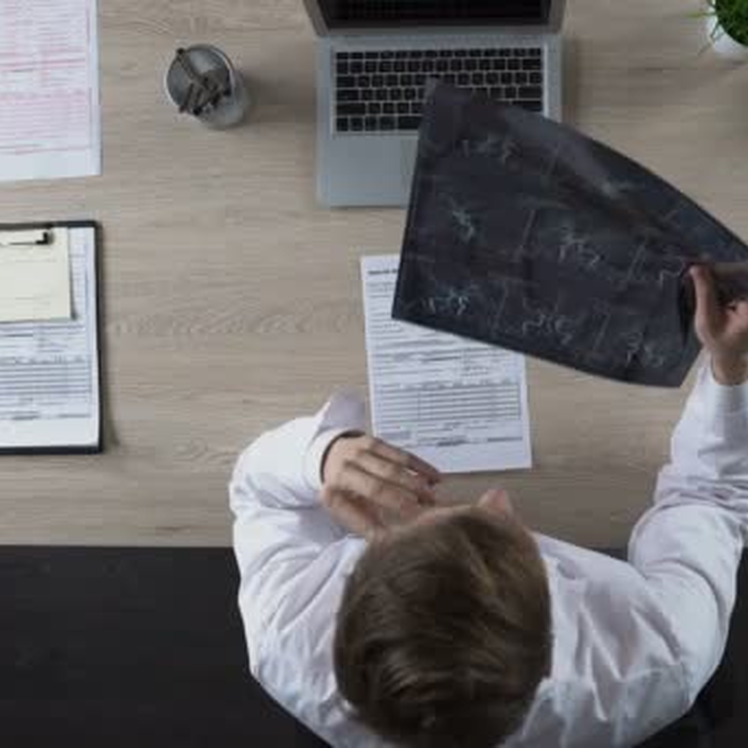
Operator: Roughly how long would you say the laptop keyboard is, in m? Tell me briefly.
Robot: 0.3 meters or so.
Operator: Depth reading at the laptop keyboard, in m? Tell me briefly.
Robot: About 1.2 meters.
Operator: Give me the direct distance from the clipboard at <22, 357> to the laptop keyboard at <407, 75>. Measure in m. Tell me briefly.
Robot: They're about 0.7 meters apart.
